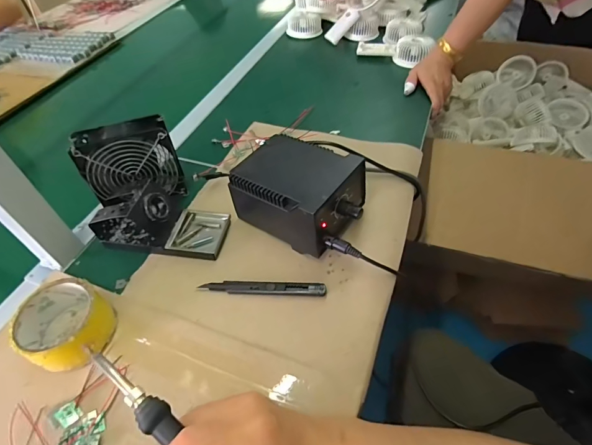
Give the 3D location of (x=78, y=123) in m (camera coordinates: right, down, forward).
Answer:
(-0.583, -0.266, 0.959)

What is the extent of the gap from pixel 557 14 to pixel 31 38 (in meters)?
1.40

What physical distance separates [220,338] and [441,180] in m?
0.53

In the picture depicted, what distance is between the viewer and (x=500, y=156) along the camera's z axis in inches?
27.90

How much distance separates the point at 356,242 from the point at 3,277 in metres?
0.80

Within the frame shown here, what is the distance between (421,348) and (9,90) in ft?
3.42

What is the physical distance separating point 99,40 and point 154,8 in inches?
11.51

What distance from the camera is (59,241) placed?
0.46 metres

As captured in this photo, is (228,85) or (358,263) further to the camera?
(228,85)

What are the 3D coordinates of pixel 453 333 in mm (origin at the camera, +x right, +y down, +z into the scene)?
(449, 315, 1036)

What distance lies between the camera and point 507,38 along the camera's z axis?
1.24m

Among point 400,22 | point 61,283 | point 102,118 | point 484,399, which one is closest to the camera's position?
point 61,283

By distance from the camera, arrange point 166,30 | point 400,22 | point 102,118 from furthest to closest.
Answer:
point 166,30 → point 102,118 → point 400,22

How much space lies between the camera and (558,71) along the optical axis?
1016mm

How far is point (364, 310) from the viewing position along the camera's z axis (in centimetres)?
41.0

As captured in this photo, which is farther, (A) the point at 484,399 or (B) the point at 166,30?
(B) the point at 166,30

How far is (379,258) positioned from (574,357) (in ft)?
3.42

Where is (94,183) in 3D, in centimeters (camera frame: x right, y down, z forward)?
(-27.0, -5.3, 48.1)

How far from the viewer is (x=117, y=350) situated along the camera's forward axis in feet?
1.29

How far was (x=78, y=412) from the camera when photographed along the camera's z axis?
0.35 m

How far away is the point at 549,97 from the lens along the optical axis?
1014mm

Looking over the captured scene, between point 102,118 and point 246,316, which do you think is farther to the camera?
point 102,118

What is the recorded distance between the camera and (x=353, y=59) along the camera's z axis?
0.82 metres
